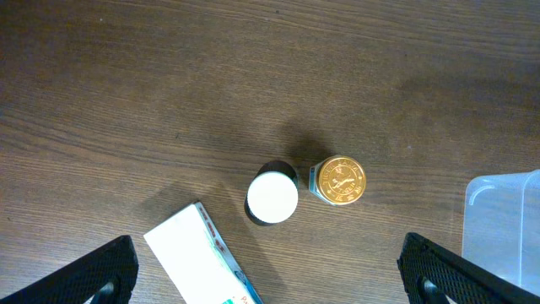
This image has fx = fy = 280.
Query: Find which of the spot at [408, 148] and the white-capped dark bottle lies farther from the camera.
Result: The spot at [408, 148] is further.
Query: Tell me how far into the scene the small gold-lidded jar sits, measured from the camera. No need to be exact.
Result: The camera is 0.22m from the small gold-lidded jar.
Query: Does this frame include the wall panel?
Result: no
